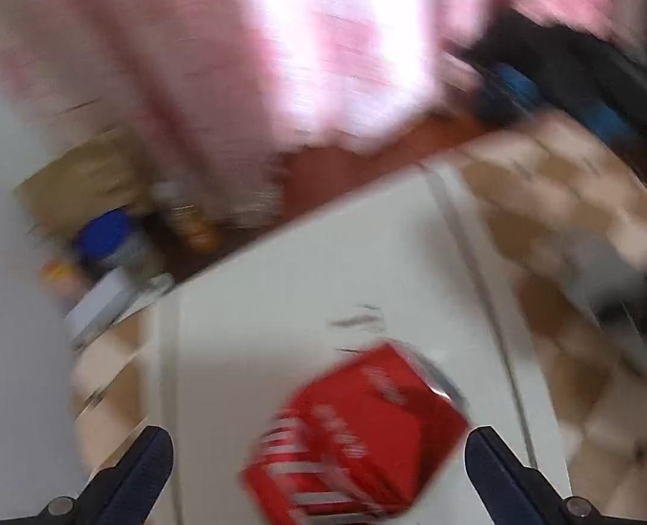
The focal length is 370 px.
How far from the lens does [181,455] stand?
0.633 feet

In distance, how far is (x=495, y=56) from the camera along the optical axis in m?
0.79

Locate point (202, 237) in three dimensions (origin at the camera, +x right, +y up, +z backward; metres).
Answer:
(-0.275, 0.063, -0.812)

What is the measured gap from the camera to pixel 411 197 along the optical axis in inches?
10.48

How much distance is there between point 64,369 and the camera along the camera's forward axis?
2.065 ft

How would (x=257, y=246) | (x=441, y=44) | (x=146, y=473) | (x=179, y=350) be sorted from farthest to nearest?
(x=441, y=44) > (x=257, y=246) > (x=179, y=350) > (x=146, y=473)

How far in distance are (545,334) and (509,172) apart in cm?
13.9

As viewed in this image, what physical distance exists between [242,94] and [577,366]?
31.05 inches

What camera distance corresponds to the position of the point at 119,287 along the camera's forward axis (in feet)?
2.39

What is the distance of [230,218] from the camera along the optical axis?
849mm

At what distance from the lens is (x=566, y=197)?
0.800 feet

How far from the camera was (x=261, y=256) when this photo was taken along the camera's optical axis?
0.859ft

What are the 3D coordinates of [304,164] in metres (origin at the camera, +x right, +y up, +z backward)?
(-0.048, 0.260, -0.950)

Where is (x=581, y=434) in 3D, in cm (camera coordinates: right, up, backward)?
(15.1, -9.1, -15.5)

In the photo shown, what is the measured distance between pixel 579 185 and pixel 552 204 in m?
0.04

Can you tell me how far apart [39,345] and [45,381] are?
0.265ft

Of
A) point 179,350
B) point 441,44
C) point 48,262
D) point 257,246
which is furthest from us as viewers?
point 441,44

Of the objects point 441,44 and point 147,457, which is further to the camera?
point 441,44

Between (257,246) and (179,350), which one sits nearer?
(179,350)

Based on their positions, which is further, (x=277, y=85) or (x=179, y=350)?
(x=277, y=85)

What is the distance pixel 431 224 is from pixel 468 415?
0.13 metres

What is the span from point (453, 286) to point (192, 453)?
19.5 centimetres

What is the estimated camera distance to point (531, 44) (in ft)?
2.25
